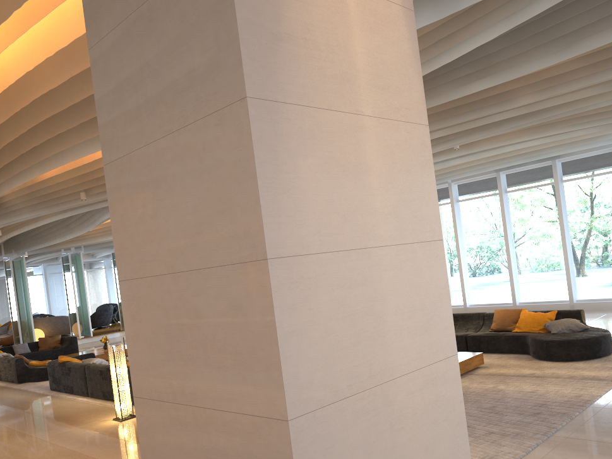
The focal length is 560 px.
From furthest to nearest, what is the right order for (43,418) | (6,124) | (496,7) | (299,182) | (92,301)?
(92,301)
(43,418)
(6,124)
(496,7)
(299,182)

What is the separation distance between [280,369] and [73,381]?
368 inches

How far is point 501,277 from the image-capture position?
14.0 metres

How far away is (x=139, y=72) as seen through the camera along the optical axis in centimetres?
274

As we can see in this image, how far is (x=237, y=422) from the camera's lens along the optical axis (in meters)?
2.33

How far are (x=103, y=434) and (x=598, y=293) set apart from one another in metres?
10.6

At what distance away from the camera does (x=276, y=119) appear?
2279 millimetres

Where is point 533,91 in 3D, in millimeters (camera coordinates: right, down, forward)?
(2773, -1684, 6848)

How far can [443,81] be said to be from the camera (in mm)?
6346

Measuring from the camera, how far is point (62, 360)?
34.8 ft

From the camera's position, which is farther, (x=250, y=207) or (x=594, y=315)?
(x=594, y=315)

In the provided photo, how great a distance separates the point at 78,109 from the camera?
6.24m

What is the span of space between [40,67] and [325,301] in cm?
471

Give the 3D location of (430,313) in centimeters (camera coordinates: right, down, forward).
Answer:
(64, 43, 285)

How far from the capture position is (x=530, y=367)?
7604 mm

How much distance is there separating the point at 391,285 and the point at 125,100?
1.60 meters

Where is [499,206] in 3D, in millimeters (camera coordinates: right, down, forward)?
(4862, -572, 13980)

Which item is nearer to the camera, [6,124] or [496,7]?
[496,7]

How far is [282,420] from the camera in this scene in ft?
6.99

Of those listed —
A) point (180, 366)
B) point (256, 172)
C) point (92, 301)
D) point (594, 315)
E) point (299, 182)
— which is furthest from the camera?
point (92, 301)

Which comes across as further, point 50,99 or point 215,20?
point 50,99

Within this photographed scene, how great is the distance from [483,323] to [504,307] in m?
4.41

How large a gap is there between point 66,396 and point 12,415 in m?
1.11
